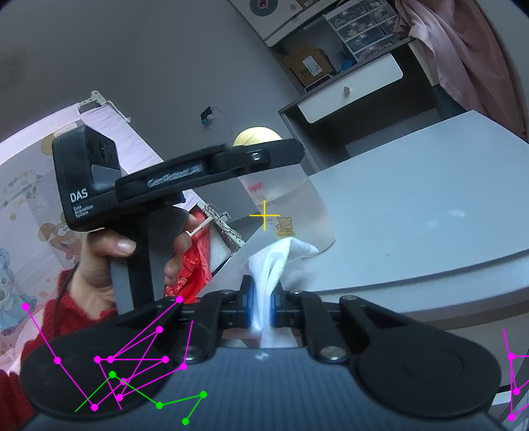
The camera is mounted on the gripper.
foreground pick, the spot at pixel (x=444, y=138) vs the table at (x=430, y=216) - The table at (x=430, y=216)
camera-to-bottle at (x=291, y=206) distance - 0.7 feet
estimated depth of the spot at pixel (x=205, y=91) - 6.6 feet
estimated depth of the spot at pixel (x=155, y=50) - 6.1 feet
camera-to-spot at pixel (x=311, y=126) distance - 4.9 feet
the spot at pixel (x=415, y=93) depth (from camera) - 4.0 feet
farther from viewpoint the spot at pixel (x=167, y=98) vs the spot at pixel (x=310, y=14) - The spot at pixel (x=167, y=98)
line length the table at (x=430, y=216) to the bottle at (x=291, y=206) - 0.4 feet
